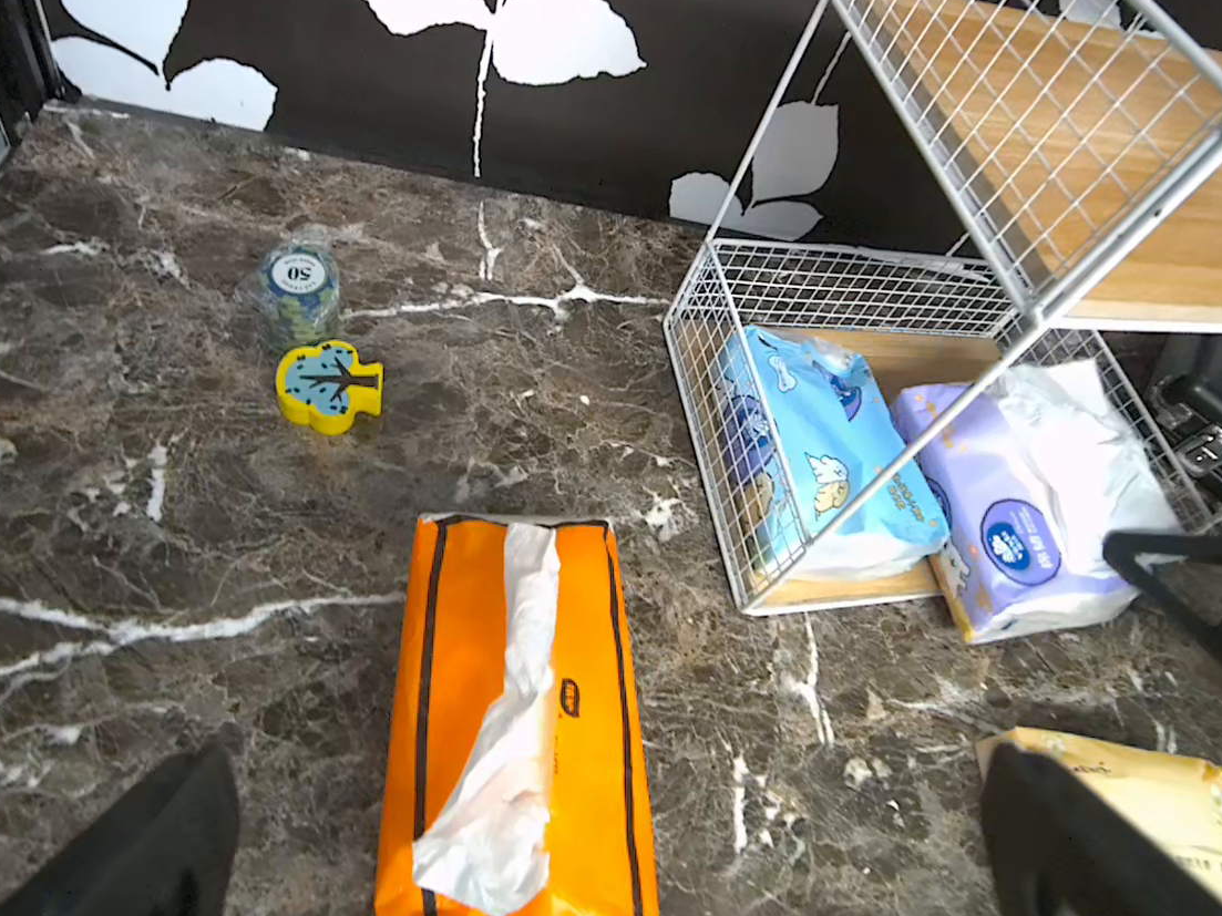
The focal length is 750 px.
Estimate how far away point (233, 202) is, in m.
0.478
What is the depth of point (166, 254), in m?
0.440
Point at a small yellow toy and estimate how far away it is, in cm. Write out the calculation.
Location: (328, 388)
Opposite edges: (329, 340), (329, 434)
Apparent size = 434 - 340 = 94 px
True size ≈ 5.2 cm
Distance from the camera = focal length * true size / apparent size = 750 * 5.2 / 94 = 41.5 cm
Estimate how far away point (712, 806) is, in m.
0.357
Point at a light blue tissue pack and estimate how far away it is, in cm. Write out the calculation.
Location: (815, 388)
Opposite edges: (795, 335), (856, 578)
Apparent size = sqrt((856 - 795)^2 + (578 - 335)^2) = 251 px
True size ≈ 14.8 cm
Distance from the camera = focal length * true size / apparent size = 750 * 14.8 / 251 = 44.2 cm
